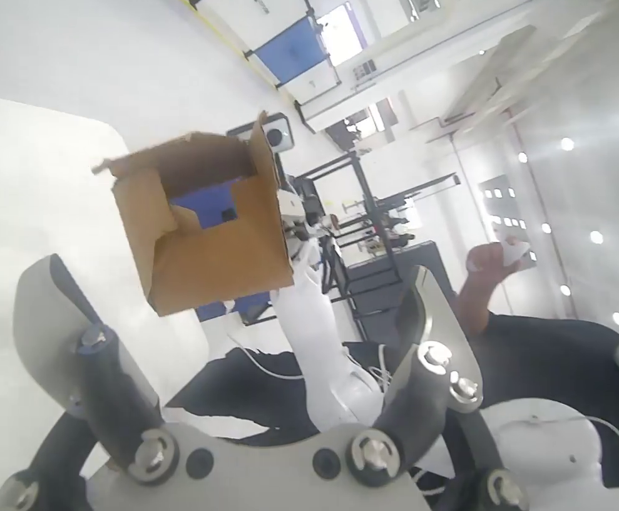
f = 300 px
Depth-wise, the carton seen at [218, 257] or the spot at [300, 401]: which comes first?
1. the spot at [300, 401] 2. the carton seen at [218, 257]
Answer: 2
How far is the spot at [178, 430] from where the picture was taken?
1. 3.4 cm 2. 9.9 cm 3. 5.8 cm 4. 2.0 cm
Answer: 3
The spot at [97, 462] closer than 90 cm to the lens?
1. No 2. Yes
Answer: 2
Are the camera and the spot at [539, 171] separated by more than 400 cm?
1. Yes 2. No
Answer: 1
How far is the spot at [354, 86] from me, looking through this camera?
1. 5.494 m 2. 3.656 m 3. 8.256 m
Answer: 1
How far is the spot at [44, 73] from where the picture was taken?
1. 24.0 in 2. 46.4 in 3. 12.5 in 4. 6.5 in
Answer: 2
